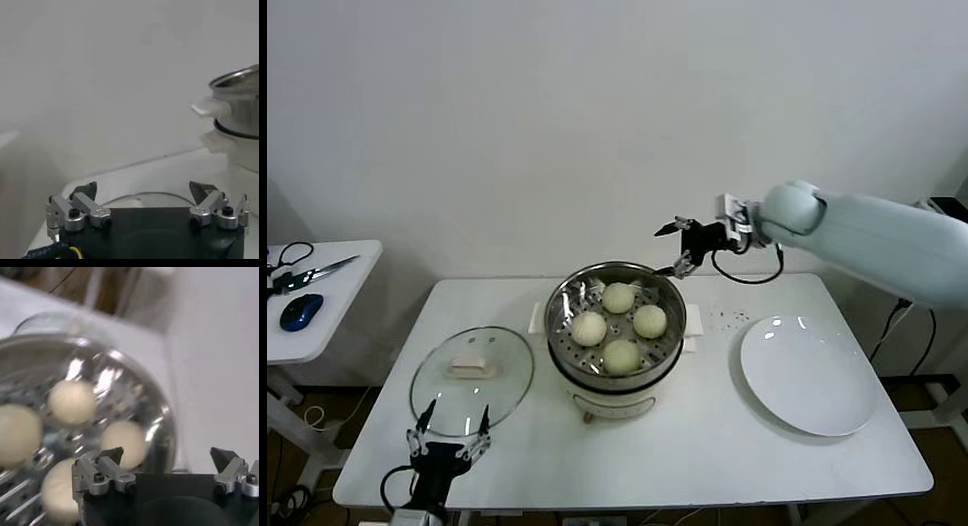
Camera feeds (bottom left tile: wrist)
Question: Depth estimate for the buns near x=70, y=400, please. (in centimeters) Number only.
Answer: 34.7

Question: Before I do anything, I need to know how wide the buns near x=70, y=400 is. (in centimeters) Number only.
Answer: 7.2

